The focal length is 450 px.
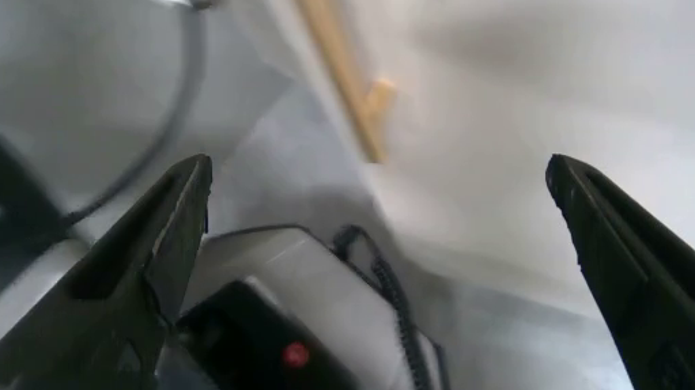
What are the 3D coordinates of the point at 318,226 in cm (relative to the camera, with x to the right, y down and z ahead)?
(-5.5, 6.1, 87.9)

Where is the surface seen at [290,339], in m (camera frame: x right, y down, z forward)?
(-0.078, 0.199, 0.624)

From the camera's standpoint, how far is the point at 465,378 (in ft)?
2.34

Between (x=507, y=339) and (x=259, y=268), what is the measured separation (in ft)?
1.31

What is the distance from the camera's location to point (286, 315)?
63.3 centimetres

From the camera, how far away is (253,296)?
2.136 ft

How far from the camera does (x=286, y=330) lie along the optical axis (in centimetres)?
62.8

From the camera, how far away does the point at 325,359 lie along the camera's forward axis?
1.968 ft

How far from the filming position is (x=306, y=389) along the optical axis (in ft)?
1.95

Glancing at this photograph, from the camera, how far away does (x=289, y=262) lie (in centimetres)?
63.5

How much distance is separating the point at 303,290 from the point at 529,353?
361 mm

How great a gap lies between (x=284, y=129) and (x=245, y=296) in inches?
16.52

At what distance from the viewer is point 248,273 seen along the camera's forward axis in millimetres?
656
